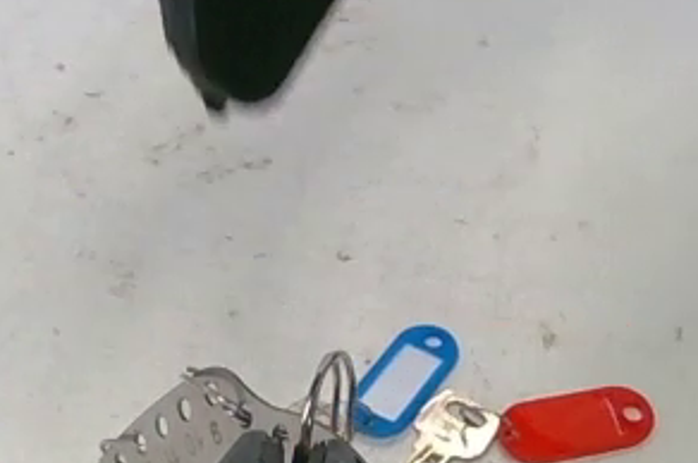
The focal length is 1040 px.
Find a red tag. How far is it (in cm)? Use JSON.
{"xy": [582, 423], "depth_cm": 31.8}
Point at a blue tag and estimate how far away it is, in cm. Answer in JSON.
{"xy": [405, 375], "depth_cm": 33.8}
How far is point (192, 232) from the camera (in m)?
0.395
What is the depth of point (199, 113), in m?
0.440
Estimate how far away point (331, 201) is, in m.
0.397
